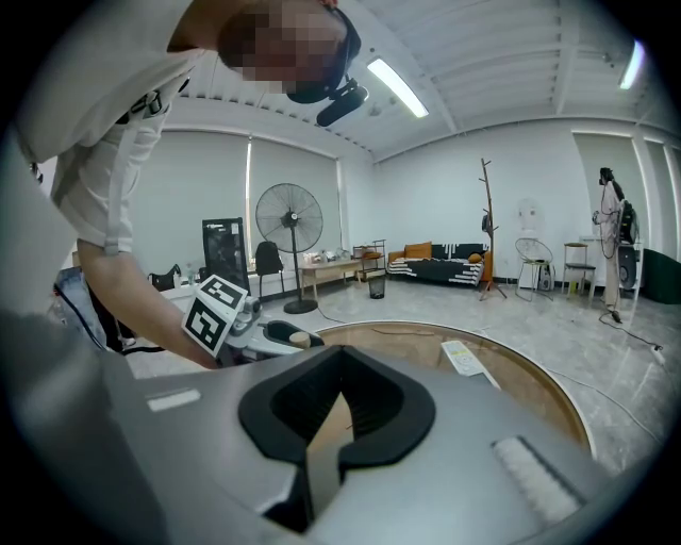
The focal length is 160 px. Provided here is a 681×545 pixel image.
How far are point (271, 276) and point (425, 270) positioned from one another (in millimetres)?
2352

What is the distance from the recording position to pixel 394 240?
344.1cm

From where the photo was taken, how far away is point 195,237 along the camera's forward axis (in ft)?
5.342

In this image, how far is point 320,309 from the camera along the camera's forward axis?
1.813m

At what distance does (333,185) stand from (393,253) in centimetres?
179.6

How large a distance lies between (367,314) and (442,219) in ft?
7.812

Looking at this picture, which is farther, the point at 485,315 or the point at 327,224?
the point at 327,224

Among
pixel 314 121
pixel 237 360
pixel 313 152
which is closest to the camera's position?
pixel 237 360

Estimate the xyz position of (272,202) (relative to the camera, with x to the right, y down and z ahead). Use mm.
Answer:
(-746, -694, 1548)

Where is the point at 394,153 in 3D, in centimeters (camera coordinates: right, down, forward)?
(110.2, -249.0, 296.6)

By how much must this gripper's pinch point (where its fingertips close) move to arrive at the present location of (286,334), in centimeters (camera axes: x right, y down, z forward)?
(-8.3, 5.2, 12.8)

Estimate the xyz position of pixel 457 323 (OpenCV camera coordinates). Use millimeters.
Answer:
(981, 474, 1178)

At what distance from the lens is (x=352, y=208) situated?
309.4 cm

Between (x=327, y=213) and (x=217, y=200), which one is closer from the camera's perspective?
(x=217, y=200)

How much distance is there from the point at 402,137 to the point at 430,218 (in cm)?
177.9

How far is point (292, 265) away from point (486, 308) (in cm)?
256.4

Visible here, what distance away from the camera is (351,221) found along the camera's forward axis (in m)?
3.097

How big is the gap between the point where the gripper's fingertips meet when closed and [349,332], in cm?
39.0

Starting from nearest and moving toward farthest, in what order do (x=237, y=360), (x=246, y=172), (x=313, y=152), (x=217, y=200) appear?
(x=237, y=360) → (x=217, y=200) → (x=246, y=172) → (x=313, y=152)

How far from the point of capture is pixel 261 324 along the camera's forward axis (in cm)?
21.4

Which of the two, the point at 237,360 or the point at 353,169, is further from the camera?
the point at 353,169

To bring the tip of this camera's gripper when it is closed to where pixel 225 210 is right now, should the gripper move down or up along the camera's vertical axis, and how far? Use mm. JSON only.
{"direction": "up", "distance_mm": 854}

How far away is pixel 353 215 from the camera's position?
311.9 cm

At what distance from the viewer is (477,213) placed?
7.220 ft

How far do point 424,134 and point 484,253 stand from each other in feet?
8.198

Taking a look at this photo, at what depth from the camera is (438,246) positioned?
108.15 inches

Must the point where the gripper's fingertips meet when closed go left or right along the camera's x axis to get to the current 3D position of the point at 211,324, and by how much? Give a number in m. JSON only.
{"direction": "left", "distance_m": 0.144}
